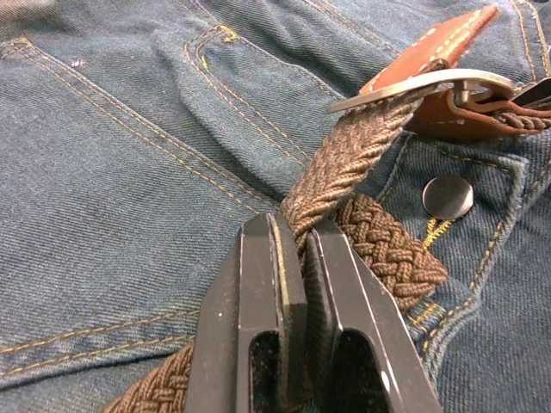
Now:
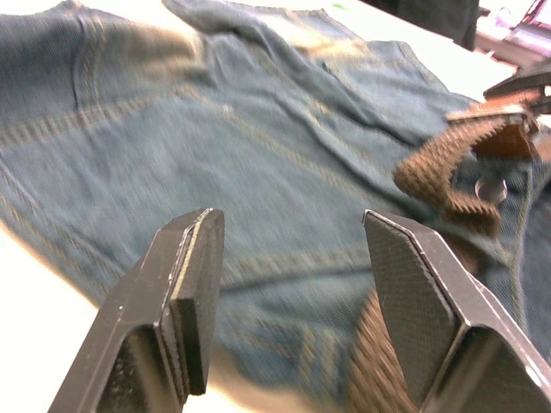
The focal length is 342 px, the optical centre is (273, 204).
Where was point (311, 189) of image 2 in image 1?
[151, 186]
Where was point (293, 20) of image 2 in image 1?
out of view
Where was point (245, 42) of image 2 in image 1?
out of view
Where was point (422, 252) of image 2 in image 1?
on the gripper
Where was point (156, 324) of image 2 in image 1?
on the gripper
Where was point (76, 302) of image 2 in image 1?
out of view
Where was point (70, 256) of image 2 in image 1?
out of view
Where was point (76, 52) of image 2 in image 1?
out of view
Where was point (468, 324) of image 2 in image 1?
on the gripper
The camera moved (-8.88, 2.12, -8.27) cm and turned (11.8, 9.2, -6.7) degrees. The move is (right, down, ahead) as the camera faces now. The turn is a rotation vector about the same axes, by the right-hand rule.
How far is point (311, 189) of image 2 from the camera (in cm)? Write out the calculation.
Same point in image 1: (151, 186)
Lens distortion: small
Without the rotation = (151, 186) rotated by (-11.8, -9.2, 6.7) degrees = (83, 239)
Disparity in x = 83 - 311 = -228 px
Pixels from centre = 83 - 273 = -190 px
Depth = (focal length × move right - pixels from centre × move ahead) / disparity = (342 × (-8.88) - (-190) × (-8.27)) / (-228) = (-3036.96 - 1571.3) / (-228) = -4608.26 / (-228) = 20.2 cm
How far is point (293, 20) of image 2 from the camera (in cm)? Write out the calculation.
Same point in image 1: out of view, so can't triangulate
Estimated depth ≈ 49.2 cm
